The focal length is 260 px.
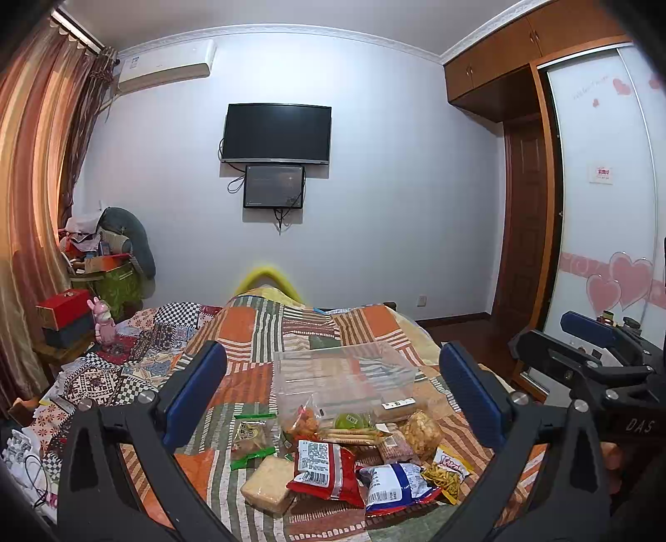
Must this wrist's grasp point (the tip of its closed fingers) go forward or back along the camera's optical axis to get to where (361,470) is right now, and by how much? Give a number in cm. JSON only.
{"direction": "forward", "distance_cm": 11.4}

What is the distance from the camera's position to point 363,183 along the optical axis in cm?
175.2

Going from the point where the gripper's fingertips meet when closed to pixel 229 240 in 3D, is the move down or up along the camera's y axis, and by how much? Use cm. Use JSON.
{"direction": "up", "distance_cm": 23.7}

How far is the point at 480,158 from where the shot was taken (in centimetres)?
191.6

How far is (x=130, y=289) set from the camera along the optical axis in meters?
1.323

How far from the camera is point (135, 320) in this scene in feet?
3.160

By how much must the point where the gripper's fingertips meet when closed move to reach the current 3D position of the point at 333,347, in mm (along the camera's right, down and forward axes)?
(-2, 210, 659)

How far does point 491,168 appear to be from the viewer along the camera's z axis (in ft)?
6.434

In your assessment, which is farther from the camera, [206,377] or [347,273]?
[347,273]

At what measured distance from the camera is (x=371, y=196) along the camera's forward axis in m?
1.786

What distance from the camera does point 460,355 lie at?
3.86 inches

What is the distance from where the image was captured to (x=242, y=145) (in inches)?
57.41

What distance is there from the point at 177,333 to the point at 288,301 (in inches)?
21.00

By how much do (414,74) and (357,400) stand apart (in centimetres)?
235.1

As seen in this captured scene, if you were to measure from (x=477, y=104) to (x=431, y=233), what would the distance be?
50.36 inches

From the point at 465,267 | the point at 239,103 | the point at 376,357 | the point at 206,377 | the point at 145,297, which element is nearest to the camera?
the point at 206,377

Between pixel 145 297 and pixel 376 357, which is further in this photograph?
pixel 145 297

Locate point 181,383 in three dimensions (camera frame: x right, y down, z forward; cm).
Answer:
(-5.7, 4.3, 7.7)

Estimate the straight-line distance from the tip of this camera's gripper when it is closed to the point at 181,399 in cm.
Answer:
8.1

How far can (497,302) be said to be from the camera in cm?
209.8

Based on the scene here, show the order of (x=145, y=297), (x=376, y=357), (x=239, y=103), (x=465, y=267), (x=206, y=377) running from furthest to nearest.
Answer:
(x=465, y=267)
(x=145, y=297)
(x=239, y=103)
(x=376, y=357)
(x=206, y=377)

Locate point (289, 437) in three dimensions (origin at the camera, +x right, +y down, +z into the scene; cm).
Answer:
(-6.5, 24.5, 31.1)

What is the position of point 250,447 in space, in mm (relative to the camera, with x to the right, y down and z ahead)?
(-120, 254, 288)

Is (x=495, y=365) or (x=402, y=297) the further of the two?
(x=402, y=297)

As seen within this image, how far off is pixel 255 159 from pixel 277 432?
1.572 metres

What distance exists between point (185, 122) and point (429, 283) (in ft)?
7.570

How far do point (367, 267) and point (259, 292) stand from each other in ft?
3.361
